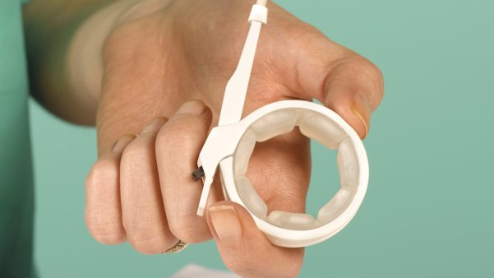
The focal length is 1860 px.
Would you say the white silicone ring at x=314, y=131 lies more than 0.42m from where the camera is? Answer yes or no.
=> Yes.
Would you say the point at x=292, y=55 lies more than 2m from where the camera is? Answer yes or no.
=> No.
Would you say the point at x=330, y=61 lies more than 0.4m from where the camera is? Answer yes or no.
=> Yes.
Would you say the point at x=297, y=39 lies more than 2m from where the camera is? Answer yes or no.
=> No.
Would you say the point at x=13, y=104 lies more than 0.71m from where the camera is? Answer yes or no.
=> Yes.
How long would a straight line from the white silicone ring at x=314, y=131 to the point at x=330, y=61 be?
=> Approx. 48mm.
